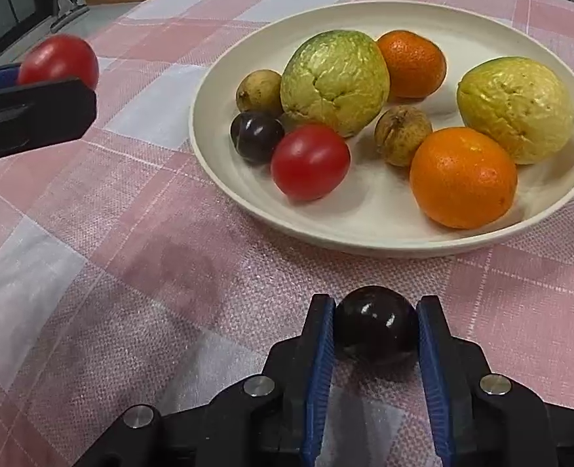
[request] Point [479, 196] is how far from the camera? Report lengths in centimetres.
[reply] 12.3
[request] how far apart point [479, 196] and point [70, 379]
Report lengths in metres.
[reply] 0.170
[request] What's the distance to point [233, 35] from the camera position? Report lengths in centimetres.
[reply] 28.3
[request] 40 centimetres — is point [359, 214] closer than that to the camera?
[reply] Yes.
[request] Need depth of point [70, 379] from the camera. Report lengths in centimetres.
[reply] 13.8
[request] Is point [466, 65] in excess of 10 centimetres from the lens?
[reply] Yes.
